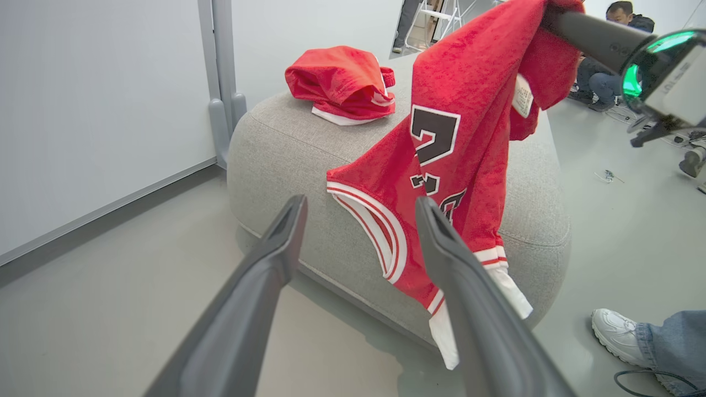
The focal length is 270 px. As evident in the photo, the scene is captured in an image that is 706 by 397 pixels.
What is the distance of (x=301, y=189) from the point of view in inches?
15.21

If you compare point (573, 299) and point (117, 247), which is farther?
point (573, 299)

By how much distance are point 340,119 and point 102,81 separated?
42.0cm

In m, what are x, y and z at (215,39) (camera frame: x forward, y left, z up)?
(0.584, 0.308, 0.332)

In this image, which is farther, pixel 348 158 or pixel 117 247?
pixel 117 247

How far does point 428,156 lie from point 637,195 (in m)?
1.591

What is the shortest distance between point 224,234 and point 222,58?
0.410m

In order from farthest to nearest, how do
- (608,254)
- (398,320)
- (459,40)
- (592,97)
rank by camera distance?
(592,97), (608,254), (398,320), (459,40)

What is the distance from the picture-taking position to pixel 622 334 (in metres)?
0.527

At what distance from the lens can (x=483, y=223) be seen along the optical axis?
0.799 feet

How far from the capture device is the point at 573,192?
1.099 m

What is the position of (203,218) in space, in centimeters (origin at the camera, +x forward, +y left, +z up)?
(63.6, 36.2, -7.2)

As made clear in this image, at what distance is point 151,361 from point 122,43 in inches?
20.84

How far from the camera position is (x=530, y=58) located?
21.1 cm

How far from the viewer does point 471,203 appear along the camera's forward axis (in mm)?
246

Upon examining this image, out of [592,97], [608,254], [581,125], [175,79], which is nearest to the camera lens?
[175,79]

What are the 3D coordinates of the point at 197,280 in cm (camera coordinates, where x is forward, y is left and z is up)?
(51.6, 30.8, -18.1)

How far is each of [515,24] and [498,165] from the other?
10.5 centimetres

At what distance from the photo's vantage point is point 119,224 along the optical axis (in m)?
0.577

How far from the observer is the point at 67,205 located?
18.17 inches

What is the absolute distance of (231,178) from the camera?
46.3cm

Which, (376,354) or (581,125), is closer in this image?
(376,354)

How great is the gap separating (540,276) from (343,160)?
0.913 ft
